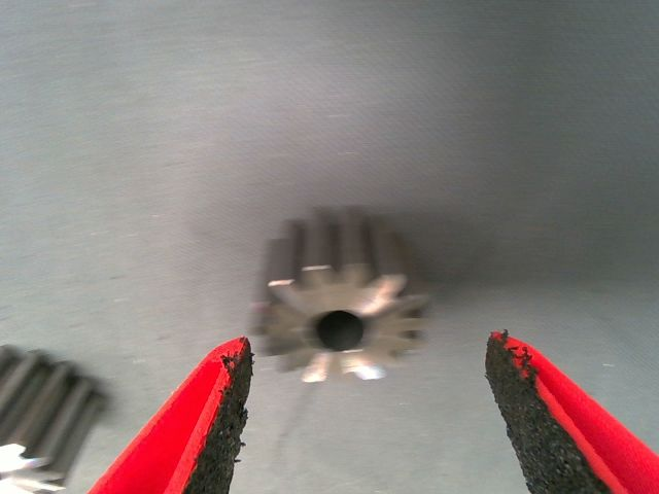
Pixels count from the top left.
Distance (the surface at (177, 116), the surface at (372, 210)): 51 mm
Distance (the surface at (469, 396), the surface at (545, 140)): 106 mm
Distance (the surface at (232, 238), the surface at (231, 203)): 11 mm
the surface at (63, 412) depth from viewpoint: 132 mm
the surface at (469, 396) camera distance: 155 mm
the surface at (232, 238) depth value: 108 mm
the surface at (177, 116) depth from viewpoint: 88 mm
